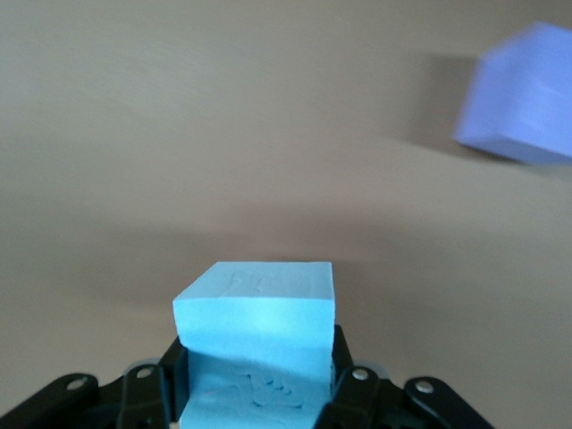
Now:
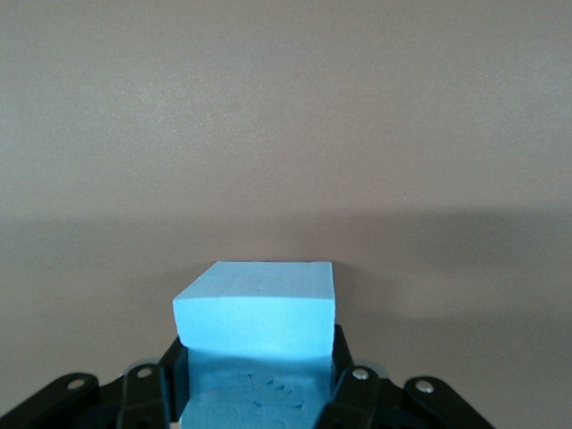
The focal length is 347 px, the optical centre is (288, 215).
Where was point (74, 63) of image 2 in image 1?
[335, 198]
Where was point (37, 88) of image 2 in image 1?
[301, 207]
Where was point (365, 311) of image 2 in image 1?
[478, 399]
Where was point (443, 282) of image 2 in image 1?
[531, 392]
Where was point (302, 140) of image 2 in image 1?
[474, 288]
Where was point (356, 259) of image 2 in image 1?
[482, 367]
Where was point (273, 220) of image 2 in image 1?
[439, 332]
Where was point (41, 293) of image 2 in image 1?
hidden
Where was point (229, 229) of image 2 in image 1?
[408, 331]
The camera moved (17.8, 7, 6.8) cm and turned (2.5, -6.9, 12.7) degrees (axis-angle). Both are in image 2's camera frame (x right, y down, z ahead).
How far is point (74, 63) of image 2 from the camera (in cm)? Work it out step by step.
Same point in image 1: (335, 198)
Lens distortion: small
With the camera's turn undone = (335, 198) rotated by (-2.5, 6.9, -12.7) degrees = (375, 198)
Parallax in x = 375 − 74 = 301 px
Pixels from centre = 375 − 288 = 87 px
Depth = (focal length × move right − pixels from centre × move ahead) / parallax = (347 × 17.8 − 87 × 6.8) / 301 = (6176.6 − 591.6) / 301 = 5585 / 301 = 18.6 cm
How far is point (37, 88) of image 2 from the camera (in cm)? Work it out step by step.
Same point in image 1: (301, 207)
Lens distortion: small
With the camera's turn undone = (301, 207) rotated by (-2.5, 6.9, -12.7) degrees = (342, 215)
Parallax in x = 342 − 37 = 305 px
Pixels from centre = 342 − 288 = 54 px
Depth = (focal length × move right − pixels from centre × move ahead) / parallax = (347 × 17.8 − 54 × 6.8) / 305 = (6176.6 − 367.2) / 305 = 5809.4 / 305 = 19.0 cm
